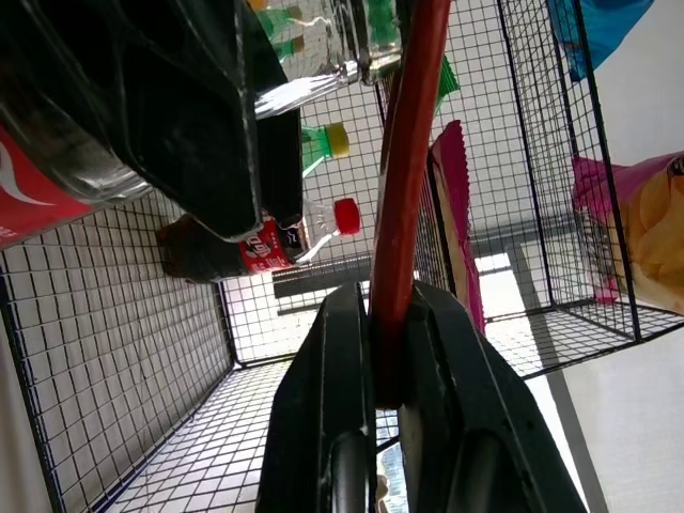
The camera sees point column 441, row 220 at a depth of 23.4 cm.
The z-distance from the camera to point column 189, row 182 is 6.3 cm.
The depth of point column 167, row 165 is 6.2 cm.
